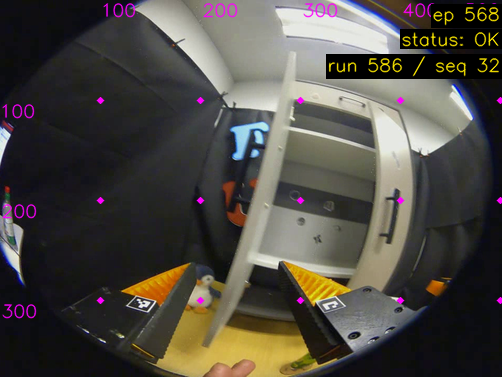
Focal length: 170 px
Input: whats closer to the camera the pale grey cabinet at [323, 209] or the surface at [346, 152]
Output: The surface at [346, 152], I think.
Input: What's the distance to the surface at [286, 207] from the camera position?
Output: Somewhere near 672 millimeters.
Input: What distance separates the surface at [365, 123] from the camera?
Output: It's 495 millimeters away.
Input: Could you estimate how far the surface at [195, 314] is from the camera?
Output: Roughly 522 millimeters.
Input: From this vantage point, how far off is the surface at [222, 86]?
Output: 1700 millimeters or so.
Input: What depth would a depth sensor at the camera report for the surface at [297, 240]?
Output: Roughly 638 millimeters.
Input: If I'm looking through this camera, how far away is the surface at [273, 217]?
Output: Somewhere near 671 millimeters.
